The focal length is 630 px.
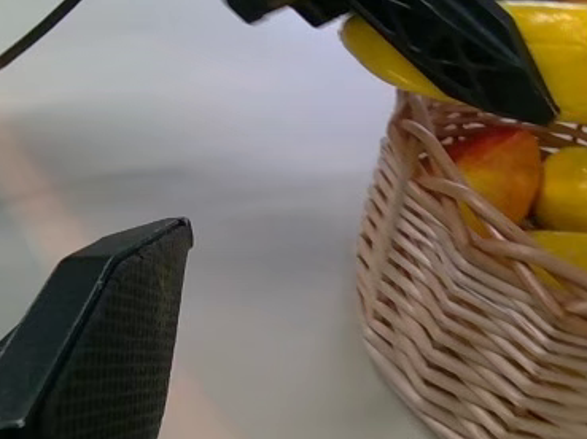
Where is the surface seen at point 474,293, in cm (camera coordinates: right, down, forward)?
(5.5, 2.2, 18.6)

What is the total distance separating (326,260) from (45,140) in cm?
16.8

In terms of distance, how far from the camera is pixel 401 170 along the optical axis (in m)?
0.202

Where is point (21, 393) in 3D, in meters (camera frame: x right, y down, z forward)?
(-0.025, 0.016, 0.060)

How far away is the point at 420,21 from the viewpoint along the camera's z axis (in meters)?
0.155

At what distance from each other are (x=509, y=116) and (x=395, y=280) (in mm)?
83

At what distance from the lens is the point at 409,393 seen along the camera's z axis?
0.757 feet

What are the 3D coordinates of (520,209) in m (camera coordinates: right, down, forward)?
(0.101, -0.005, 0.271)

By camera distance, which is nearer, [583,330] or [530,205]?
[583,330]

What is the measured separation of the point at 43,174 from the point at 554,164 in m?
0.255

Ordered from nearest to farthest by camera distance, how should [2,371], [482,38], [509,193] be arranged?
[2,371] → [482,38] → [509,193]

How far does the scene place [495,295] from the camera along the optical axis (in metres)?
0.180

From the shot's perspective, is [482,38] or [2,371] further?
[482,38]

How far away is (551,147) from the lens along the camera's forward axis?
31.5 centimetres

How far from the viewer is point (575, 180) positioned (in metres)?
0.293

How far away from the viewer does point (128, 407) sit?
75 mm

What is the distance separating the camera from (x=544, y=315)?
17.0cm

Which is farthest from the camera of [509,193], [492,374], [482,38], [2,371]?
[509,193]

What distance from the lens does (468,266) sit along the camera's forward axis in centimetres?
18.3

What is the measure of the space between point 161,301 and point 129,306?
0.011 metres

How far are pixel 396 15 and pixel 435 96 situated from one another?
0.028m

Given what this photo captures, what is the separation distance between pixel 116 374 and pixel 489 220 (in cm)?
12.3

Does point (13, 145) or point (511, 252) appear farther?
point (13, 145)
